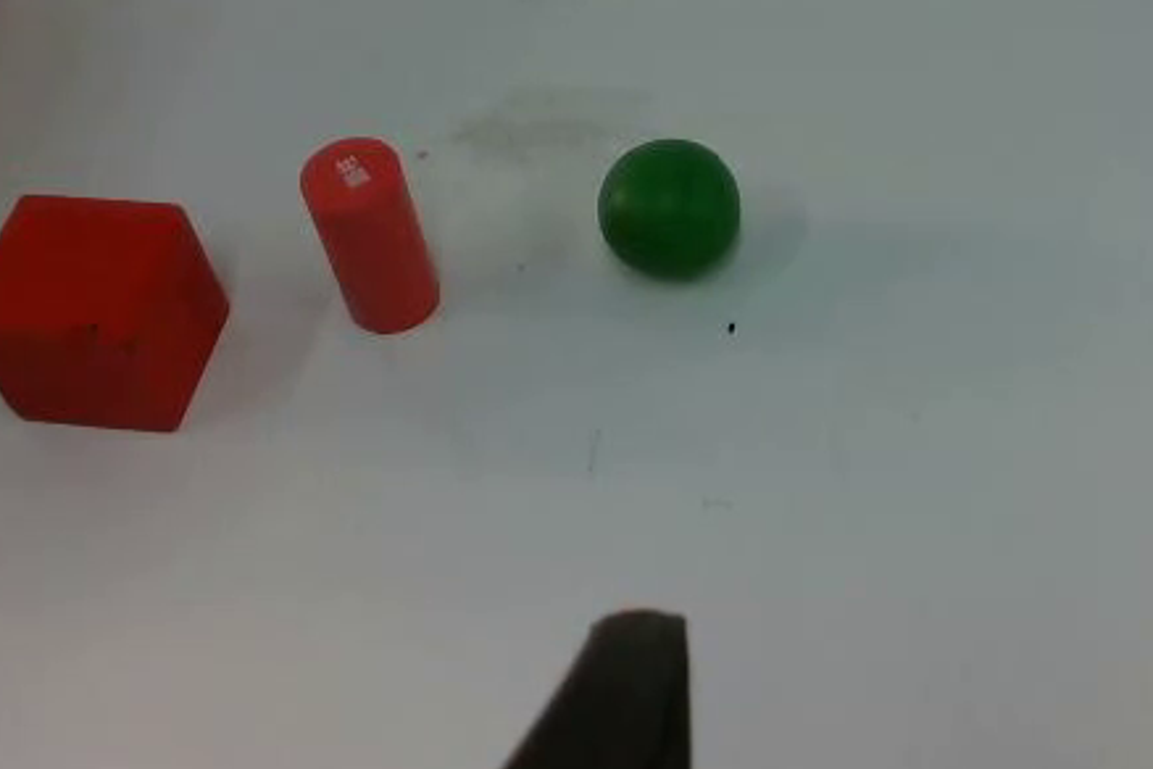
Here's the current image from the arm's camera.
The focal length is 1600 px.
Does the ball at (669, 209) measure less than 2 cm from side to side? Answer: No.
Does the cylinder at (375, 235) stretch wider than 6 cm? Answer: No.
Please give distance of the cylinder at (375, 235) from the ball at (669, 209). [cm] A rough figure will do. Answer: Best guess: 9 cm.
